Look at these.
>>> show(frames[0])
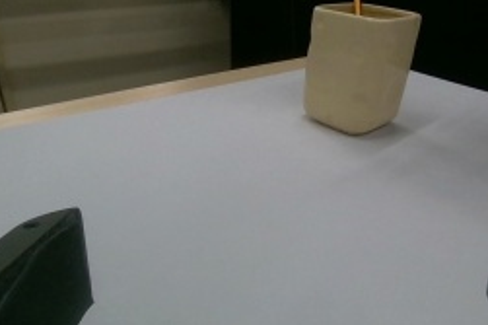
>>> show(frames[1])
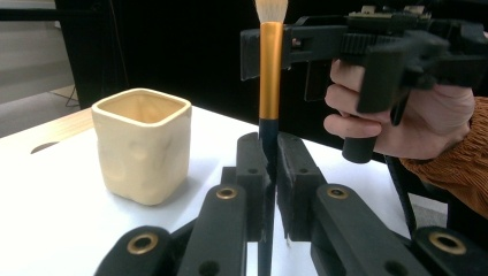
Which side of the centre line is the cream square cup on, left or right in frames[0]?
Right.

